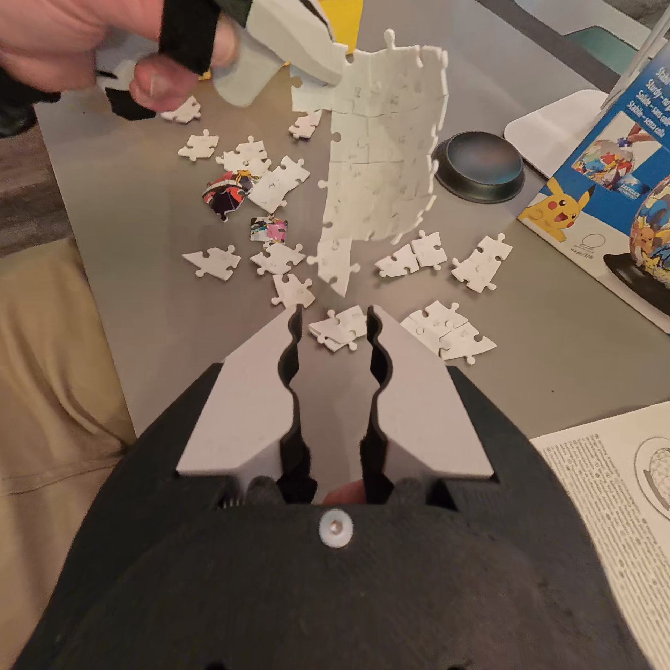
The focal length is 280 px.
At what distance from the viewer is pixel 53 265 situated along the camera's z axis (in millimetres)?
222

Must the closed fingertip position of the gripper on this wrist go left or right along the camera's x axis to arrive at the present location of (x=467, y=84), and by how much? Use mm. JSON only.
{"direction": "right", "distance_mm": 154}

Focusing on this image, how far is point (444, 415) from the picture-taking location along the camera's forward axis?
0.076 meters

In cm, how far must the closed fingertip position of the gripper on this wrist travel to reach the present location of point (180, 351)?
11.9

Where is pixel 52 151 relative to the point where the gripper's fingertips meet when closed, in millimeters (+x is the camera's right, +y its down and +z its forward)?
(-260, -153, 105)

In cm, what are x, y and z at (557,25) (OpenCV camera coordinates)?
(30.7, -42.6, 38.7)

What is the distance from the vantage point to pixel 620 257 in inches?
8.31

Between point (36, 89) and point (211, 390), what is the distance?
0.718 ft

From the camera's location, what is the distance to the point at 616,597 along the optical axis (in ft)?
0.506

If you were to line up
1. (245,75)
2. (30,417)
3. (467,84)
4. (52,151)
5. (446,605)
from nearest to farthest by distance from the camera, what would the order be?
(446,605) < (245,75) < (30,417) < (52,151) < (467,84)

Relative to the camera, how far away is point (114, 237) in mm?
227

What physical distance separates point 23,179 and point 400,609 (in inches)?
70.02

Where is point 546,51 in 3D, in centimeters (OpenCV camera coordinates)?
(27.3, -36.4, 36.1)

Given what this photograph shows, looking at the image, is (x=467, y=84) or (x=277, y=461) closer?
(x=277, y=461)

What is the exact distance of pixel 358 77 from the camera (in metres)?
0.161

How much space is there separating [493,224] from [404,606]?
0.284 m

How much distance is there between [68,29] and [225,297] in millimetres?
145

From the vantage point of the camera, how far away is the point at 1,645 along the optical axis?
0.129 meters

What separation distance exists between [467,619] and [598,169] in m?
0.269

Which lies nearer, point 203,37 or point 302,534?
point 302,534

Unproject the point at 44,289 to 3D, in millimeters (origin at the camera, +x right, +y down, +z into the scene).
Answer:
(-220, -34, 213)

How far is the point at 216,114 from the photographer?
0.288m

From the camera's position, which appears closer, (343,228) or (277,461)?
(277,461)

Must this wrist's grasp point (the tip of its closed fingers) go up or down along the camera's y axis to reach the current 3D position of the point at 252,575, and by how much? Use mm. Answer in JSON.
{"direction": "down", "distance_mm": 52}

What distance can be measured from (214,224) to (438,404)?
23.4 centimetres

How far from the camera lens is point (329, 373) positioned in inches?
7.66

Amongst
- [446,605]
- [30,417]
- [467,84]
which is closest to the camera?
[446,605]
